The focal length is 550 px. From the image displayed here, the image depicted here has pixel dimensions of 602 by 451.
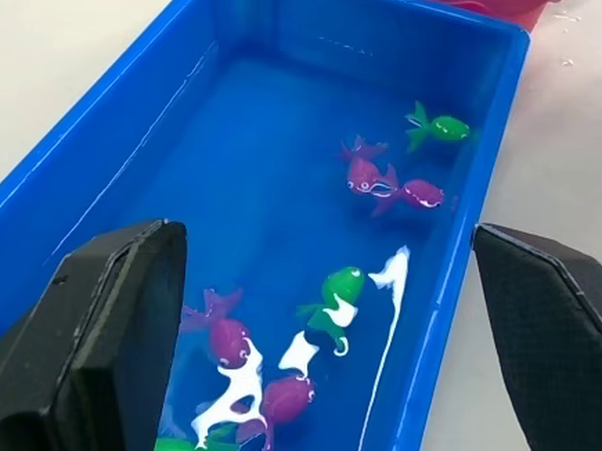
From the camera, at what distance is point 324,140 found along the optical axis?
321 millimetres

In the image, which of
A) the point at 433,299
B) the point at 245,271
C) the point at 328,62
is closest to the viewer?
the point at 433,299

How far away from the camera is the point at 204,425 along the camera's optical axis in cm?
22.0

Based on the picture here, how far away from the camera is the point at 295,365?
23.7cm

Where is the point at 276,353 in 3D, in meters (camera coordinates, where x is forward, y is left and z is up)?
(0.240, 0.011, -0.056)

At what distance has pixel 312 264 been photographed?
0.272 metres

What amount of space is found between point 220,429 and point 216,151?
6.12 inches

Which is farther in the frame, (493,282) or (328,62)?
(328,62)

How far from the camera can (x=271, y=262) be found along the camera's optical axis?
27.2cm

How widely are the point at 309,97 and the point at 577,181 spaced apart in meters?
0.175

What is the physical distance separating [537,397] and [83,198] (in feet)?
0.764

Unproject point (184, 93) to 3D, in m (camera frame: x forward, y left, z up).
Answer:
(0.320, 0.069, 0.078)

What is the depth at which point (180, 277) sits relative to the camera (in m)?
0.094

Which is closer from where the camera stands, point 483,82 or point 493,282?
point 493,282

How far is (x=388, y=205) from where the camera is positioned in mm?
290

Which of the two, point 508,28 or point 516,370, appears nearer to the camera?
point 516,370

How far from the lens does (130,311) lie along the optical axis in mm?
66

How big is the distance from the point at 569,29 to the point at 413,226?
0.268 m

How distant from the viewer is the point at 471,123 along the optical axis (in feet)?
1.071

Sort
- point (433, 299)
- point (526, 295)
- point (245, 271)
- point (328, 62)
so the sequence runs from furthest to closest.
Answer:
point (328, 62) → point (245, 271) → point (433, 299) → point (526, 295)

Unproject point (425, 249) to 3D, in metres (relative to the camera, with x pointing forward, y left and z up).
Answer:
(0.272, -0.062, -0.012)

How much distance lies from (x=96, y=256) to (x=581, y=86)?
0.404 m

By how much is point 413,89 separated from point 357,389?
0.631ft
